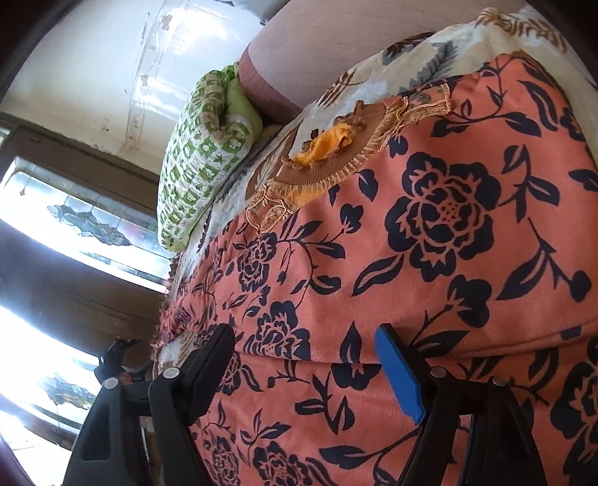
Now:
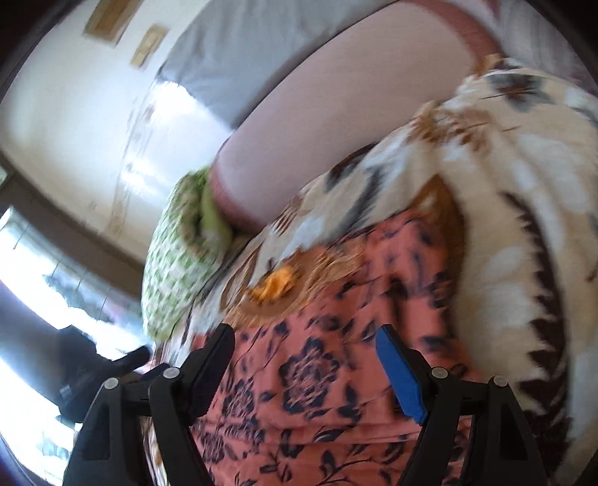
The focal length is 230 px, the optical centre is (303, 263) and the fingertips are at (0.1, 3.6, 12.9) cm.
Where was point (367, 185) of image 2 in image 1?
[439, 53]
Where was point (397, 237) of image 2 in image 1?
[502, 74]
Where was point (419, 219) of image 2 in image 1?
[526, 61]
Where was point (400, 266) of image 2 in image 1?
[514, 100]
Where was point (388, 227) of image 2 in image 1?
[486, 67]
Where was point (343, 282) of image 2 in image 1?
[433, 121]
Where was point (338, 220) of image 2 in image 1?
[406, 79]
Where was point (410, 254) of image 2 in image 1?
[527, 86]
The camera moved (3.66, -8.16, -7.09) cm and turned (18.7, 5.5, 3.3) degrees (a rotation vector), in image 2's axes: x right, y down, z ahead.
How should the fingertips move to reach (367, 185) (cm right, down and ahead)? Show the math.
Match in image 1: (439, 53)
Lens distortion: too large to triangulate
Depth by eye: about 29.5 cm
Right of the camera: about 8.9 cm
Down from the camera: about -10.7 cm
Offset = (right, down, depth) - fingertips = (8.9, -10.7, 29.5) - (0.1, 3.6, 12.9) = (8.8, -14.3, 16.6) cm
If I closed now, would that point be between the fingertips? no
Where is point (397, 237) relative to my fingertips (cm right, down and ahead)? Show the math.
Match in image 1: (502, 74)
Lens distortion: too large to triangulate
Depth by eye: about 18.5 cm
Right of the camera: about 8.1 cm
Down from the camera: about -2.2 cm
Offset = (right, down, depth) - fingertips = (8.1, -2.2, 18.5) - (0.1, 3.6, 12.9) = (8.0, -5.8, 5.6) cm
If I closed now, would that point be between the fingertips? no
